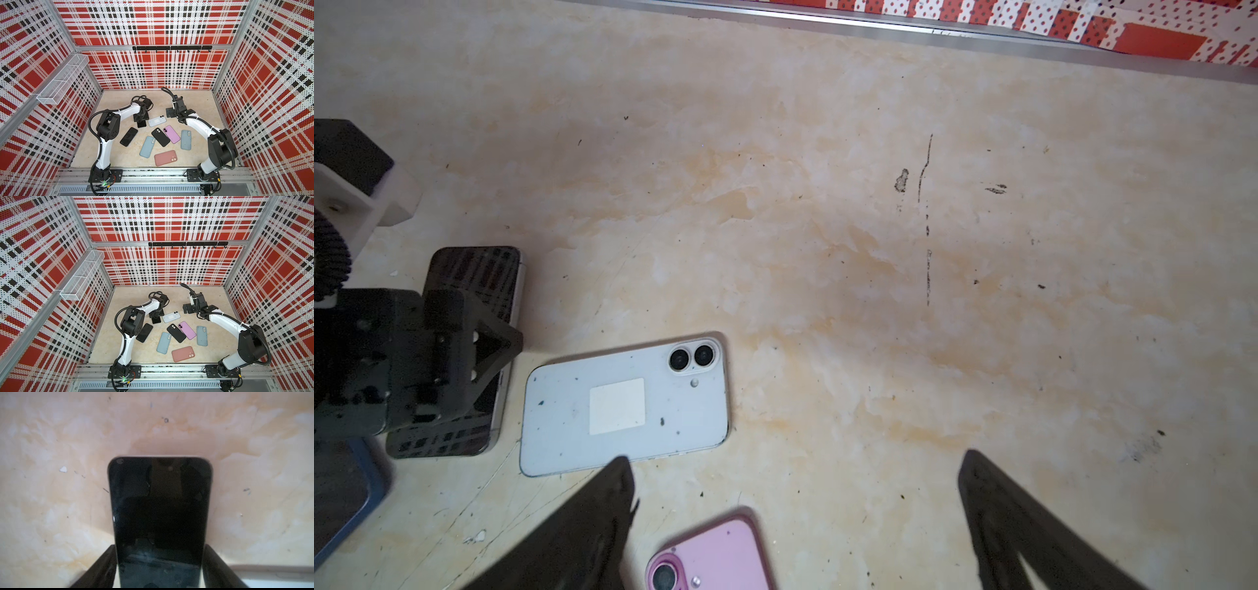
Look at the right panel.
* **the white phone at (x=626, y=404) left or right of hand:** left
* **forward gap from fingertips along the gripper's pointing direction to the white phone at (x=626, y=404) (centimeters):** 11
